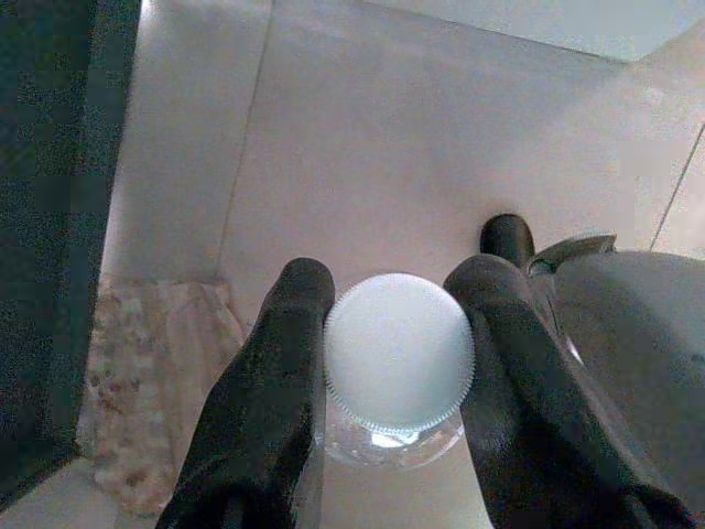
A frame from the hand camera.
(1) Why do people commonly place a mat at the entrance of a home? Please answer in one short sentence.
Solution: A mat allows people to wipe dirt and moisture from their shoes before entering.
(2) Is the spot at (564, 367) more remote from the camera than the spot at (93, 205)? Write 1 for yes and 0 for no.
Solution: 0
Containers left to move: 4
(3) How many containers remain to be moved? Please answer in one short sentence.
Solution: There are 4 containers left to move.
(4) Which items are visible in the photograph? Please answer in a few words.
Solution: Lidded clear container, black gripper fingers, patterned cloth or mat, pale floor, rounded grey object
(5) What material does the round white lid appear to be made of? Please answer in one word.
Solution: Plastic
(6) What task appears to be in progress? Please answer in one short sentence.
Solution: The gripper appears to be grasping or carrying a clear container with a white lid.
